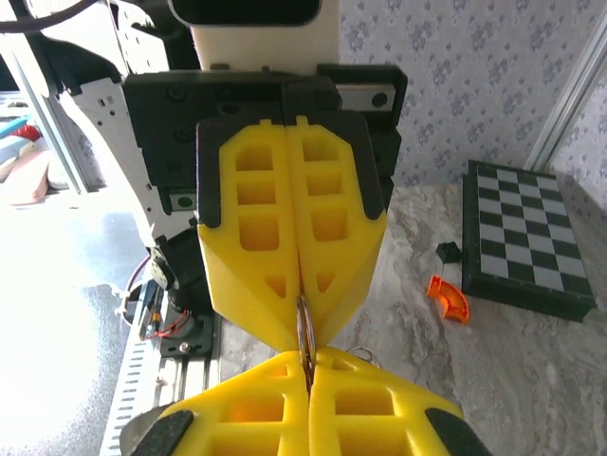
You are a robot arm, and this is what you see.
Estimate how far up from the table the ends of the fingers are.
~38.9 cm
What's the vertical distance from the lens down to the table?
~47.9 cm
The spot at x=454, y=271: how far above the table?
~0.0 cm
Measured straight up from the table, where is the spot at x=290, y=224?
~41.3 cm
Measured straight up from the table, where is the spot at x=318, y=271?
~40.7 cm
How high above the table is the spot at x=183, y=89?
~42.8 cm
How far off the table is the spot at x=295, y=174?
~41.9 cm
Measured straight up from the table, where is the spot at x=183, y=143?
~40.9 cm
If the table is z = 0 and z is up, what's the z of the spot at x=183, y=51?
~40.5 cm
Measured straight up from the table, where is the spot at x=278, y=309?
~40.4 cm
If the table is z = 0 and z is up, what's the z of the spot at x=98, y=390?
~0.0 cm
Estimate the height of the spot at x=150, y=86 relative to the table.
~43.0 cm
